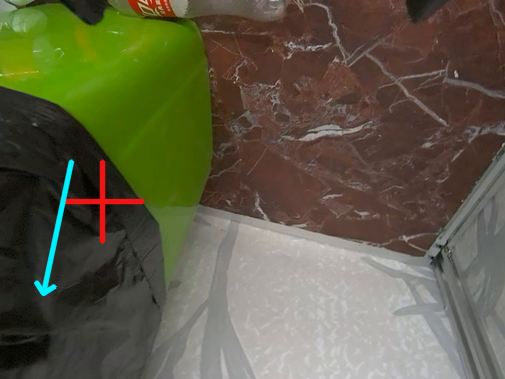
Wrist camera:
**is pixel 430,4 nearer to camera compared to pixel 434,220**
Yes.

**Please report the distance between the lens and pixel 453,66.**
About 34 centimetres.

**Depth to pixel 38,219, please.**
About 14 centimetres.

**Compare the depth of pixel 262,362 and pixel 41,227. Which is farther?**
Pixel 262,362.

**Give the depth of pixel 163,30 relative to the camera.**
About 32 centimetres.

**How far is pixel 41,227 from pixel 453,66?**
About 41 centimetres.

